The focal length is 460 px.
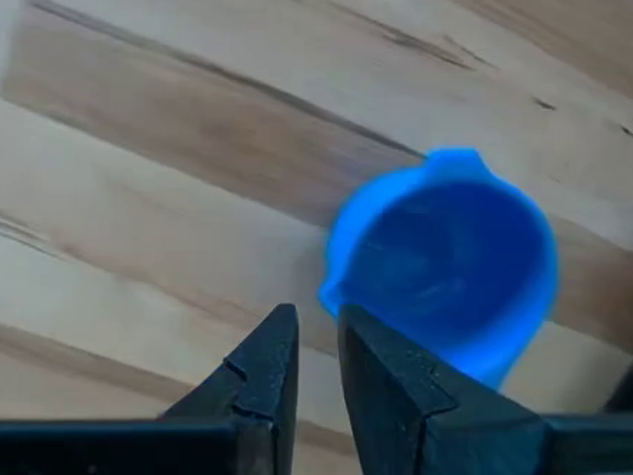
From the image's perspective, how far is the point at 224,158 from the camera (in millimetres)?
181

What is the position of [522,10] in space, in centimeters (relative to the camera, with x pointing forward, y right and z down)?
(18.6, 7.9, -8.8)

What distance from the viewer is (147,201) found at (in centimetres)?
18.0

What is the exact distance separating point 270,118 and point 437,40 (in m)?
0.071

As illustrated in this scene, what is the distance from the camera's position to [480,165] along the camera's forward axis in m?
0.151

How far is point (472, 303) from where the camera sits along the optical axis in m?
0.191

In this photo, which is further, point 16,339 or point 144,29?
point 16,339

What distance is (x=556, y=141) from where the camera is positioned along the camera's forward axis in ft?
0.666

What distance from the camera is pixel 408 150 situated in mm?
193

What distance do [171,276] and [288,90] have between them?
8.9 cm

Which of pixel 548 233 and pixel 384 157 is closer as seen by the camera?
pixel 548 233

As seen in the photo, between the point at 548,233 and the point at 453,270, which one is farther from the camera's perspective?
the point at 453,270

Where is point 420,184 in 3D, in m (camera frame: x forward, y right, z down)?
(0.150, 0.032, -0.017)

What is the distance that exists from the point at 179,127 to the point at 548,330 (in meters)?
0.191

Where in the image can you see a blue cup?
[447, 270]

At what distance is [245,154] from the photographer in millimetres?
182

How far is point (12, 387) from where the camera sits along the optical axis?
0.190 m

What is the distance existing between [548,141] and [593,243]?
0.177 feet
